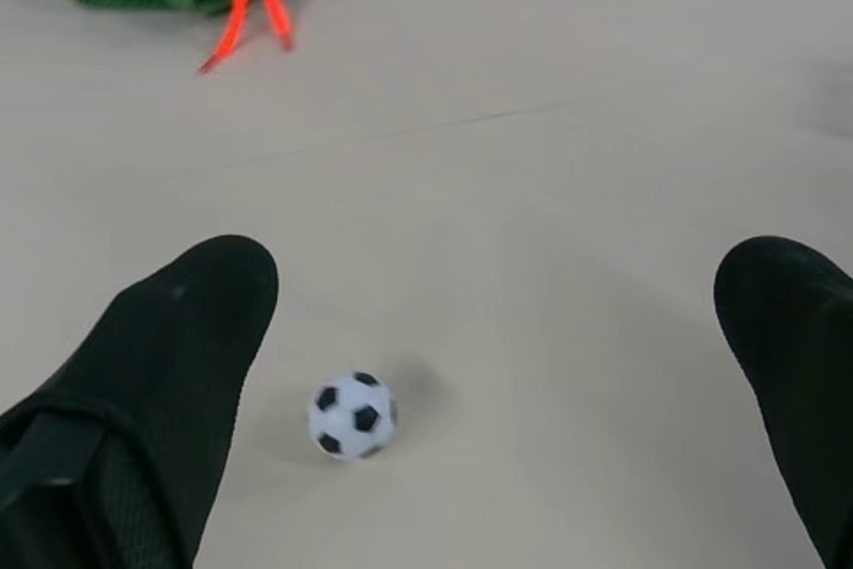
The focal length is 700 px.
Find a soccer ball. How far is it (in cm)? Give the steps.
Position in the image: (350, 417)
Edges: (308, 416), (396, 416)
Apparent size = 396 − 308 = 88 px
Real size ≈ 2.3 cm
Distance from the camera = focal length × real size ÷ apparent size = 700 × 2.3 ÷ 88 = 18.3 cm
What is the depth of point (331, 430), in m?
0.178
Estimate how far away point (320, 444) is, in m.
0.178
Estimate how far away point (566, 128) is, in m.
0.286
